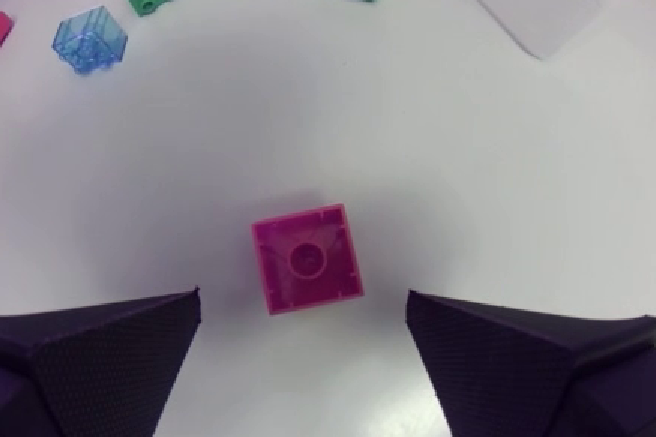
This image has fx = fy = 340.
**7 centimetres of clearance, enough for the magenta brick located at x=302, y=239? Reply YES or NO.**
YES

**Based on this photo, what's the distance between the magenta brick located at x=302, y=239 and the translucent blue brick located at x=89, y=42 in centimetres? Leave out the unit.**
14.9

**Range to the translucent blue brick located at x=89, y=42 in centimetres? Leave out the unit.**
13.4

